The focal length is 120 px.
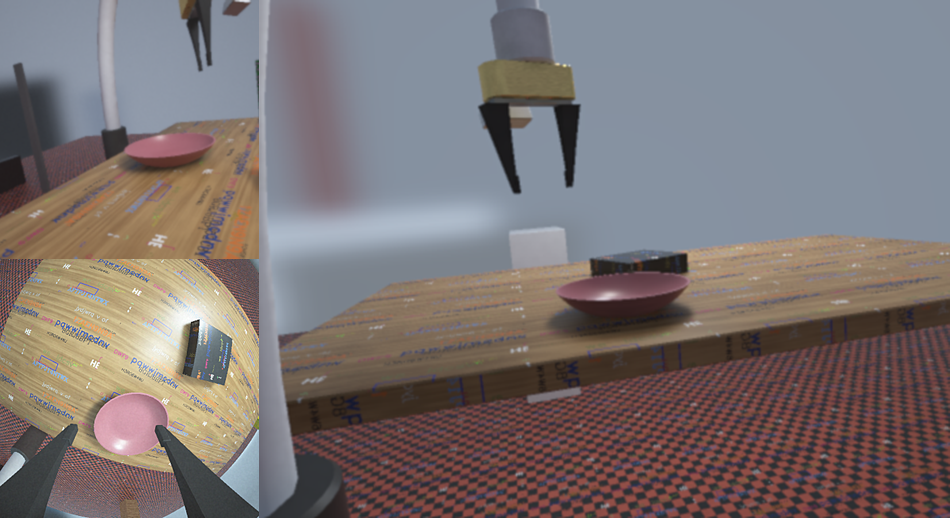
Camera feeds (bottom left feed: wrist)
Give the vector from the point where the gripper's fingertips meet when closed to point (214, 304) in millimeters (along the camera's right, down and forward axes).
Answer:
(262, -276, 132)

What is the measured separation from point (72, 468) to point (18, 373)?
1.898m

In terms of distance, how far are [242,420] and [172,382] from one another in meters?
0.475

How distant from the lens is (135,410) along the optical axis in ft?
0.949

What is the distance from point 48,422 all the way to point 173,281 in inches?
19.06

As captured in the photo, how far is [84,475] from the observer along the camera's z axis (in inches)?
61.41

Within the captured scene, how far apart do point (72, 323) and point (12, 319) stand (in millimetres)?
181

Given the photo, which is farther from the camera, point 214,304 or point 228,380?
point 228,380

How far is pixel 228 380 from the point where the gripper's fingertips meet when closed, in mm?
400

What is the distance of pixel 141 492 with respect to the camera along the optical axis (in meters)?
1.944

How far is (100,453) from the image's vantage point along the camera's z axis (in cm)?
31.9

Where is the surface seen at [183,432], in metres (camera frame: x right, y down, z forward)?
(0.168, 0.134, 0.343)

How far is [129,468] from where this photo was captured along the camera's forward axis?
1.623 m

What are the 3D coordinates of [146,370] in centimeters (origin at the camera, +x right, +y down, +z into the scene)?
(3.6, -3.9, 27.0)

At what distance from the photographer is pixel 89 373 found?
253mm

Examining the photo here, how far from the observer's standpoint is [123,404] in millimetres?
277

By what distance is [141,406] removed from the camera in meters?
0.288

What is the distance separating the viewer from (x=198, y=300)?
238mm

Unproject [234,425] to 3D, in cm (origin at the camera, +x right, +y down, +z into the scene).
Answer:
(46.6, 16.1, 39.9)

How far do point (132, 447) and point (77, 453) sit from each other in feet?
4.849

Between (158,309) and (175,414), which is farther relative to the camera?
(175,414)

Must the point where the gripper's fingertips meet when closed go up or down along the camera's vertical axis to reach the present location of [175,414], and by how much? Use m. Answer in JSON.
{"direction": "down", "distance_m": 0.031}

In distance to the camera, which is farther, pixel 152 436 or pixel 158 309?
pixel 152 436

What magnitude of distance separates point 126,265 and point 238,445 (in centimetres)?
92.2
